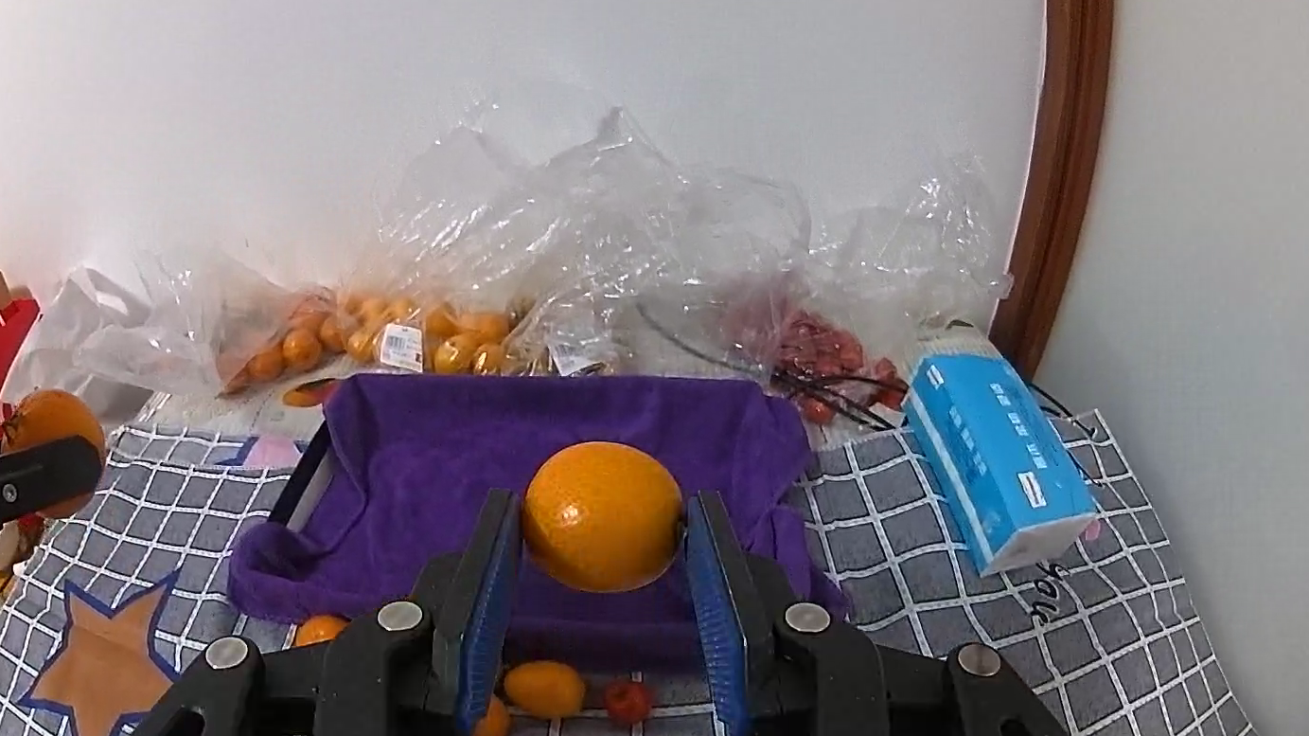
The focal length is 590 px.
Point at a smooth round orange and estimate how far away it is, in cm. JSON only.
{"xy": [600, 507], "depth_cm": 10.8}
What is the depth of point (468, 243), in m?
0.487
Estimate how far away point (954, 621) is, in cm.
27.2
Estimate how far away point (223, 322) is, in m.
0.423
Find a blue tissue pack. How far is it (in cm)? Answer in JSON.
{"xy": [1016, 493], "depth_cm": 27.7}
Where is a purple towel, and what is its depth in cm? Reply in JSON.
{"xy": [421, 447], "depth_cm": 42.4}
